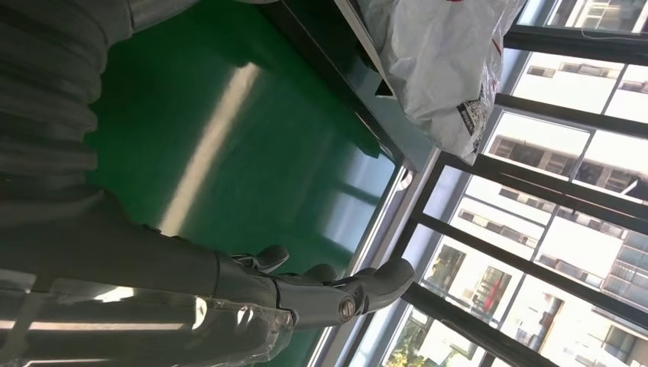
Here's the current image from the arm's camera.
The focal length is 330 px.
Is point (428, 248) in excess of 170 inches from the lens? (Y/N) N
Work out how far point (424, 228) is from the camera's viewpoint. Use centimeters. That's 230.5 centimeters.
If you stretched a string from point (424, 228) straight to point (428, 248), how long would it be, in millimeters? roughly 135 millimeters
